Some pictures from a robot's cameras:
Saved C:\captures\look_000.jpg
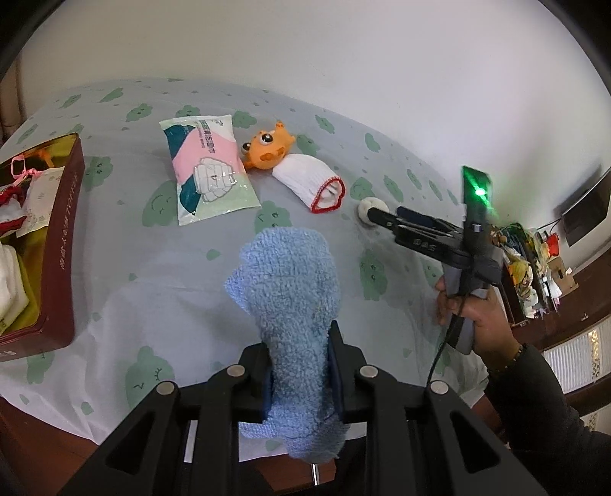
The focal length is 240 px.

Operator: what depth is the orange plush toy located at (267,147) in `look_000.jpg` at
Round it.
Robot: Looking through the camera, the orange plush toy located at (267,147) in `look_000.jpg` is about 10in away.
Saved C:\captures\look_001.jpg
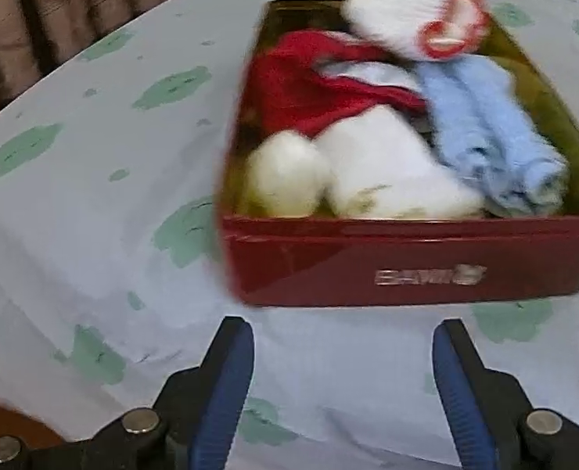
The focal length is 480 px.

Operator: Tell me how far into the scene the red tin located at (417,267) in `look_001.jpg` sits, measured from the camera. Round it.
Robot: The estimated depth of the red tin located at (417,267) in `look_001.jpg` from the camera is 7in.
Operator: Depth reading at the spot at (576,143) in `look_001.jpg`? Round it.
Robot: From the look of it, the spot at (576,143) in `look_001.jpg` is 8in from the camera.
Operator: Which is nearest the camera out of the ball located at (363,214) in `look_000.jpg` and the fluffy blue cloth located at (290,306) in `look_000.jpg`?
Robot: Looking at the ball located at (363,214) in `look_000.jpg` and the fluffy blue cloth located at (290,306) in `look_000.jpg`, the camera sits closer to the fluffy blue cloth.
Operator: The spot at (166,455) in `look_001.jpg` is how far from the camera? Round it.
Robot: Along the camera's viewing axis, the spot at (166,455) in `look_001.jpg` is 3in out.
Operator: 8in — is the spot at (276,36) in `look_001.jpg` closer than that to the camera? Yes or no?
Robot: no
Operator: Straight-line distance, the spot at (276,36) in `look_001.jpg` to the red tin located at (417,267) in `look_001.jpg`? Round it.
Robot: Straight-line distance, the spot at (276,36) in `look_001.jpg` to the red tin located at (417,267) in `look_001.jpg`: 9in.
